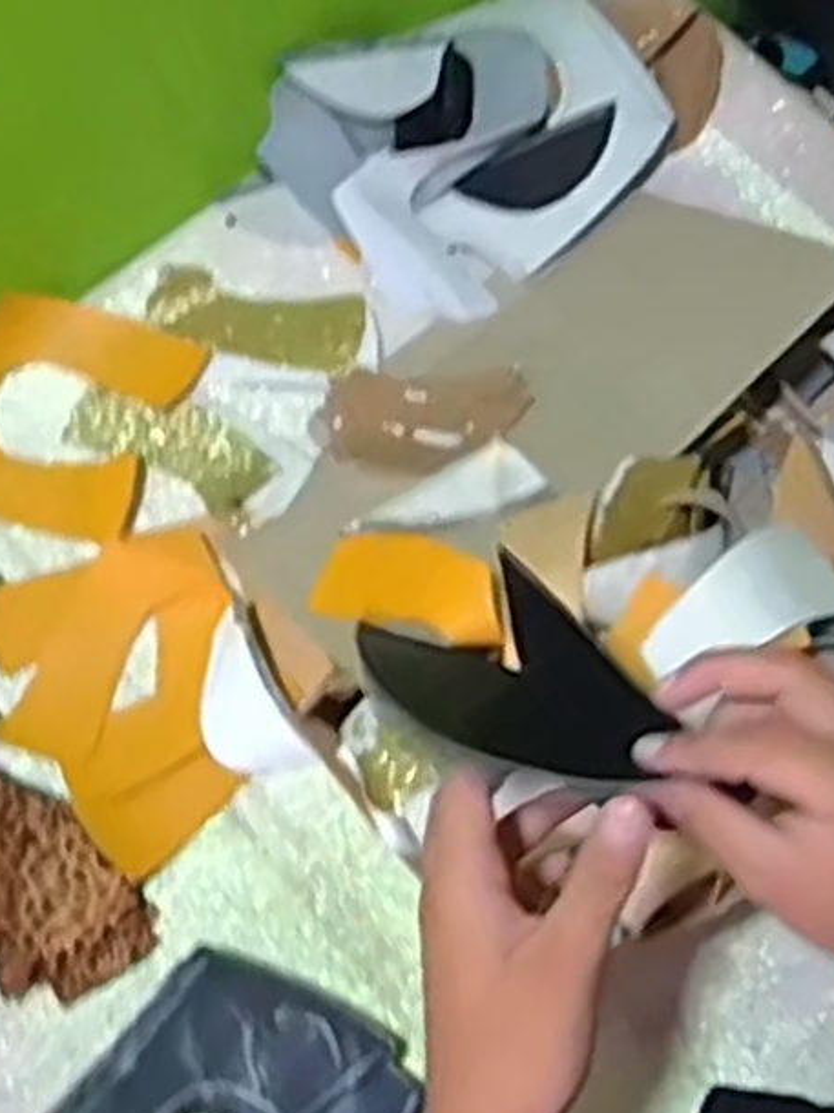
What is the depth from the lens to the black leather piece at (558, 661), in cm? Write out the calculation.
Opposite edges: (356, 632), (677, 727)
True size across the view ≈ 11.2 cm
Size in pixels = √((677 − 356)² + (727 − 632)²) = 335 px
Focal length ≈ 1300 px
Depth = focal length × true size ÷ size in pixels = 1300 × 11.2 ÷ 335 = 43.5 cm
